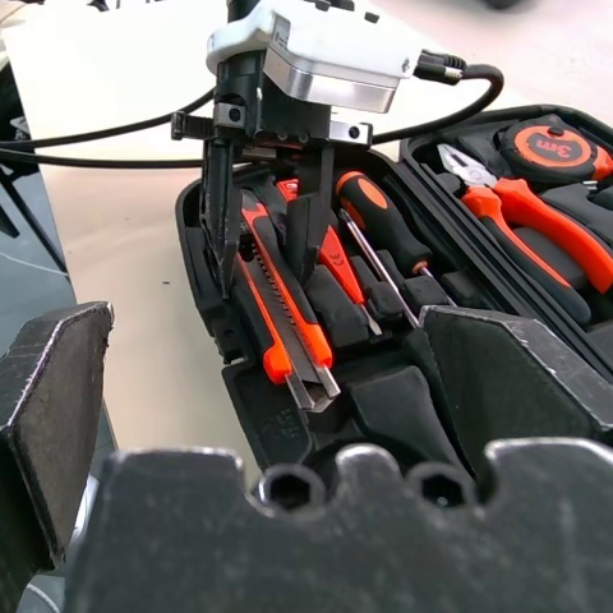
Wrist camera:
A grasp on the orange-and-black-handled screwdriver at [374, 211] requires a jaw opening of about 2.1 cm.
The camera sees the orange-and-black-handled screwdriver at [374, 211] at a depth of 28.7 cm.
